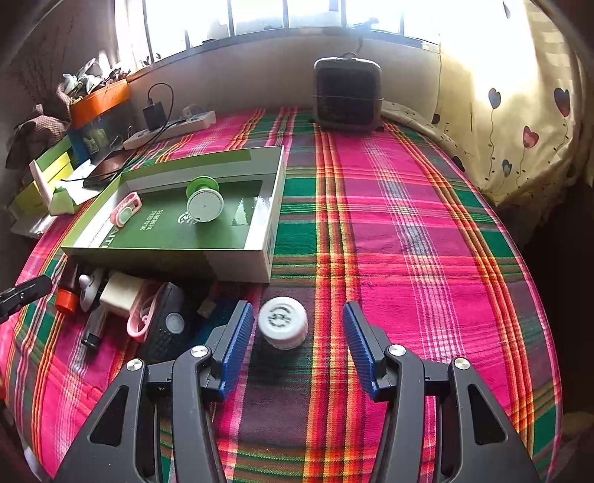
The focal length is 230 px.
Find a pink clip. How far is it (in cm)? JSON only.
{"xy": [126, 210], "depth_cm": 21.6}
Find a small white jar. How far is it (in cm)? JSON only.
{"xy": [283, 322], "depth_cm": 11.9}
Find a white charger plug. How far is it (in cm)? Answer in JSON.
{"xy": [119, 294], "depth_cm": 13.2}
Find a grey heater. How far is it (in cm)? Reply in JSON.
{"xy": [347, 95], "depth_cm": 29.9}
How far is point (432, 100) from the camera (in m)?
0.387
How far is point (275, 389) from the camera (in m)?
0.111
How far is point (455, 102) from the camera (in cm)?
35.0
